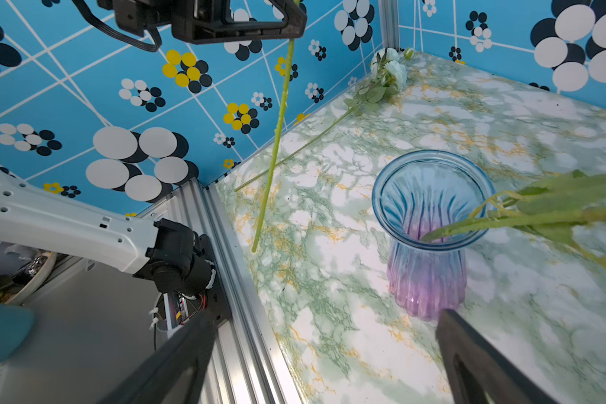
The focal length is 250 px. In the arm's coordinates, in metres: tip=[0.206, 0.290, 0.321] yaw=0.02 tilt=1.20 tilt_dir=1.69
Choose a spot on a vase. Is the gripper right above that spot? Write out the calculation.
Vase: at (432, 185)
Spot straight below the gripper: (378, 391)
Offset right in the image ~ 0.089 m
Offset up in the image ~ 0.142 m
Image right, in the arm's axes = (cos(yaw), sin(yaw)) = (cos(0.02), sin(0.02)) = (1.000, 0.020)
Image up, in the arm's axes = (-sin(yaw), cos(yaw)) = (-0.020, 1.000)
Move = offset right * image right + offset up * image up = 0.089 * (1.000, 0.020) + 0.142 * (-0.020, 1.000) = (0.086, 0.144) m
New position = tip + move = (0.206, 0.290) + (0.086, 0.144) = (0.292, 0.434) m
Distance to move = sqrt(0.086**2 + 0.144**2) = 0.168 m
Lined up (within 0.02 m)? 0.168 >= 0.02, so no
